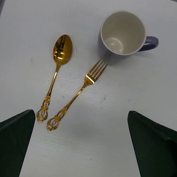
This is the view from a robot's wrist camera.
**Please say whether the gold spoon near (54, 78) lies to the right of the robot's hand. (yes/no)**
no

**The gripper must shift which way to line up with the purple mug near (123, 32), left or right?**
right

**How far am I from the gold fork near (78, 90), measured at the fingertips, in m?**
0.222 meters

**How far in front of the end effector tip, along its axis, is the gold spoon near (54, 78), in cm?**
17.9 centimeters

